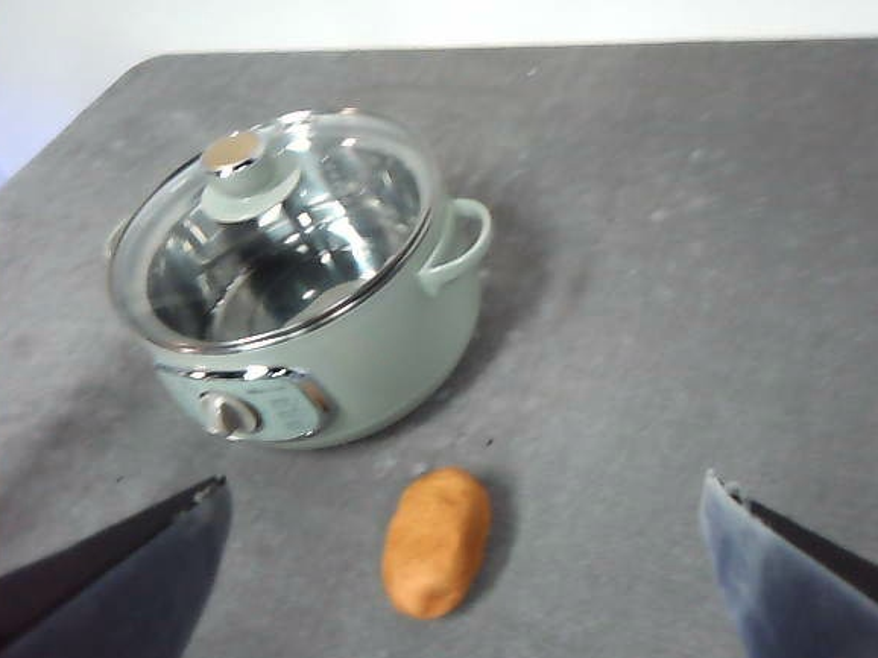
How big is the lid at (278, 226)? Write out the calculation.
True size ~ 22.6 cm
Opposite edges: (138, 330), (406, 133)
Apparent size = sqrt((406 - 138)**2 + (330 - 133)**2) = 333 px
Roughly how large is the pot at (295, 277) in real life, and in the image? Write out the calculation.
True size ~ 23.9 cm
Opposite edges: (180, 404), (428, 156)
Apparent size = sqrt((428 - 180)**2 + (404 - 156)**2) = 351 px
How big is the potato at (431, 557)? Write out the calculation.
True size ~ 8.9 cm
Opposite edges: (420, 617), (450, 466)
Apparent size = sqrt((450 - 420)**2 + (617 - 466)**2) = 154 px
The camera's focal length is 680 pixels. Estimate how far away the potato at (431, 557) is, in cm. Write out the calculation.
Distance from the camera = focal length * true size / apparent size = 680 * 8.9 / 154 = 39.3 cm
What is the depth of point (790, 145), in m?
0.593
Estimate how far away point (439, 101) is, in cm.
76.3
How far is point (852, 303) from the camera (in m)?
0.484
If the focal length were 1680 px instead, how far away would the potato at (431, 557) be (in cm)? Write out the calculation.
Distance from the camera = focal length * true size / apparent size = 1680 * 8.9 / 154 = 97.1 cm
